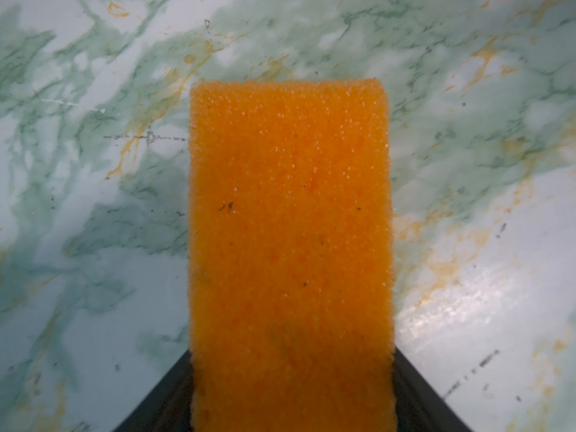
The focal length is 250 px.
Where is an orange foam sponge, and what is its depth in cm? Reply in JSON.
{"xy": [291, 275], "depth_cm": 8.2}
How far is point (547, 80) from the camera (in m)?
0.098
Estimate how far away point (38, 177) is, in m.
0.120
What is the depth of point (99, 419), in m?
0.109
